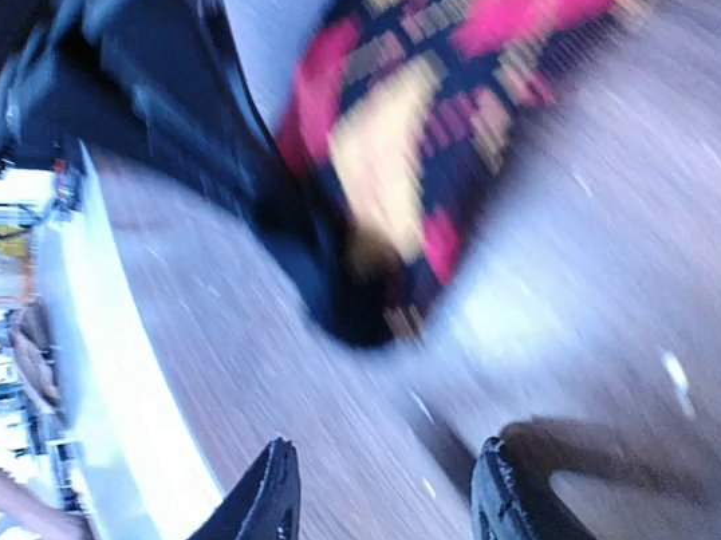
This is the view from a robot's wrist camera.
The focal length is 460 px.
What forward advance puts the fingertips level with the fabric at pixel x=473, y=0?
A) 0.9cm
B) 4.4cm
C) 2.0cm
B
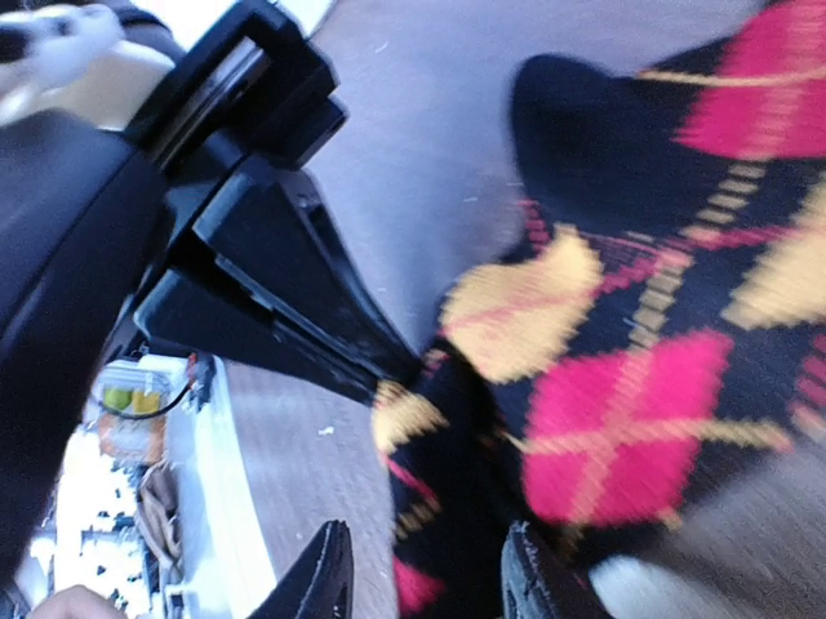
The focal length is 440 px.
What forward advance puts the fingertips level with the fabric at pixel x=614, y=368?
0.6cm
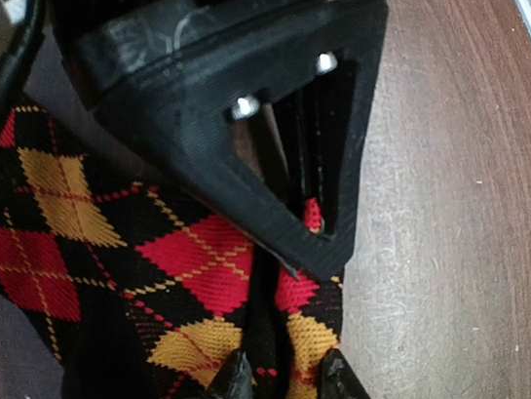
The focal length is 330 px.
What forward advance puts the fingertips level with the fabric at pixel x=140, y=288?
1.6cm
